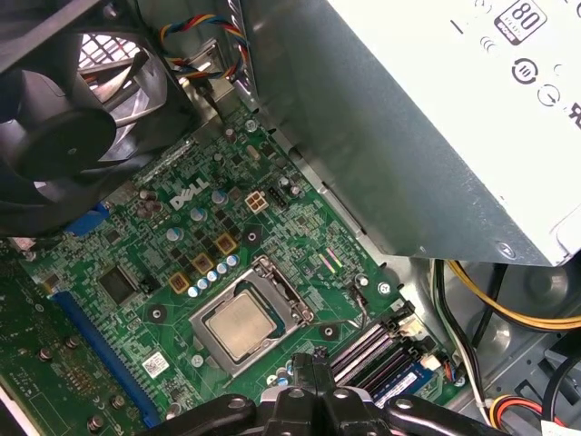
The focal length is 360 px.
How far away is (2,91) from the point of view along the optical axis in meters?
0.105

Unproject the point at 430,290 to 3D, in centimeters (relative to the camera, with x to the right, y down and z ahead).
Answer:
(8.6, 4.1, 21.9)

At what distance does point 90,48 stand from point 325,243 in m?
0.157

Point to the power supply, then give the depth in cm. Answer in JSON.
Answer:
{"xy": [426, 118], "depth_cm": 8.8}

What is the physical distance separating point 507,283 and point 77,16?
0.264m

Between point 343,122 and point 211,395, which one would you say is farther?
point 211,395

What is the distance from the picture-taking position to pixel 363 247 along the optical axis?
0.765 feet

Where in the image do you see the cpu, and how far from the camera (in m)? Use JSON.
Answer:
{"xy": [244, 323], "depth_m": 0.216}

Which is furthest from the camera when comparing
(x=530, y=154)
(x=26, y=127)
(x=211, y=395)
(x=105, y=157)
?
(x=211, y=395)

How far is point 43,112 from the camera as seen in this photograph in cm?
11.2

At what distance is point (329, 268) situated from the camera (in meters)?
0.226

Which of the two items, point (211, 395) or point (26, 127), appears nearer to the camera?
point (26, 127)

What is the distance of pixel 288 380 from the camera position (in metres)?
0.216

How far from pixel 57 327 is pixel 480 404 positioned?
244 millimetres

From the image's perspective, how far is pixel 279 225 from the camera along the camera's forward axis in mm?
227

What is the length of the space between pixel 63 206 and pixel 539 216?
0.598 ft

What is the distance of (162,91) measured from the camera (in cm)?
15.2

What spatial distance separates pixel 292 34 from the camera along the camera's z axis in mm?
121

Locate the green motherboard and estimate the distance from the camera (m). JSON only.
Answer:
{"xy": [137, 244], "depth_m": 0.224}

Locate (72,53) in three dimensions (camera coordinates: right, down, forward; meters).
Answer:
(-0.064, -0.050, 0.104)
